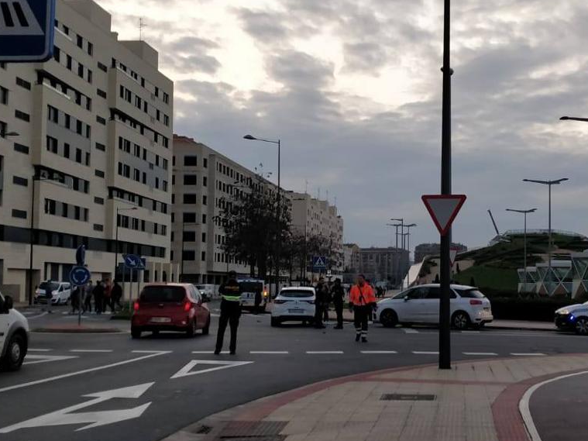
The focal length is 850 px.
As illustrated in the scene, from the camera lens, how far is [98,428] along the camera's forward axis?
9275 mm

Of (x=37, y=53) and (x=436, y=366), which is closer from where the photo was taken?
(x=37, y=53)

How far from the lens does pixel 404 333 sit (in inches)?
1071

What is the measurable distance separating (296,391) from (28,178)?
5824cm

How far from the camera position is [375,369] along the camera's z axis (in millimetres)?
16138

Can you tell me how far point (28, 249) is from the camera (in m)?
66.2

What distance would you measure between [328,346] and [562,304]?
718 inches

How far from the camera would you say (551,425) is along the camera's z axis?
913 centimetres

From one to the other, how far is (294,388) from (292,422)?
3.67m

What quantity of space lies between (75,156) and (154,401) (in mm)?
66647

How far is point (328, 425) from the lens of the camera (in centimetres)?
901

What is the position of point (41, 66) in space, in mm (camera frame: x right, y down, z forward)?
(-20536, -12529, 69434)

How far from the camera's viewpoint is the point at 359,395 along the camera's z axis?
11498 millimetres

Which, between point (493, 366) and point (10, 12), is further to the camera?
point (493, 366)

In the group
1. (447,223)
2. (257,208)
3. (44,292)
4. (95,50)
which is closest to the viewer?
(447,223)

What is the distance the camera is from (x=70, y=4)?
3150 inches

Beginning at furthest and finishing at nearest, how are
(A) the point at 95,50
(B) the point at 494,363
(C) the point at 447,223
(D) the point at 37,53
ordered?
1. (A) the point at 95,50
2. (B) the point at 494,363
3. (C) the point at 447,223
4. (D) the point at 37,53

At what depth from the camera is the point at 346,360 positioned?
17.7m

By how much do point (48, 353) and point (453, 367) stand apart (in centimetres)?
885

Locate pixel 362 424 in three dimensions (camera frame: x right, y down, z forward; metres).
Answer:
(0.71, 2.14, 8.94)

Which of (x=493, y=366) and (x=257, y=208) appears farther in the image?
(x=257, y=208)

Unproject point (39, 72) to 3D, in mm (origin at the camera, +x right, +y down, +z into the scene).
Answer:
(-20290, -11809, 68178)

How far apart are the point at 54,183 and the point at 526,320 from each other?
4401 centimetres
